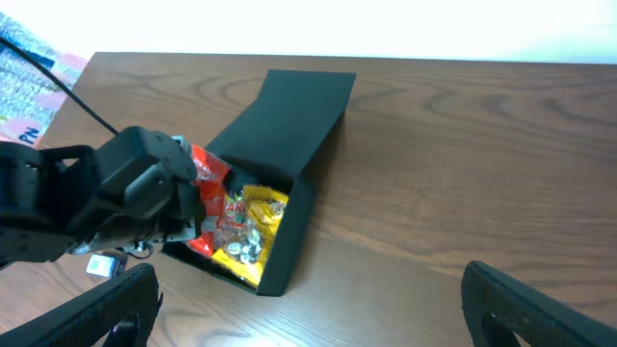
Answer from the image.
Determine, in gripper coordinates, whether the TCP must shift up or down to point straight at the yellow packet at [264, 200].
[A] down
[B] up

A

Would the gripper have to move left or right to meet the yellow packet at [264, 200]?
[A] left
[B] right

A

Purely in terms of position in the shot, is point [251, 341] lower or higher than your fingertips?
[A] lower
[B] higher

A

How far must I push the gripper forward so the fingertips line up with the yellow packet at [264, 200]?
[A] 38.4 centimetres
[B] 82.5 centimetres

A

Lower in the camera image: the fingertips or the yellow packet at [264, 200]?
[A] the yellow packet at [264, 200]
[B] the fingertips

B

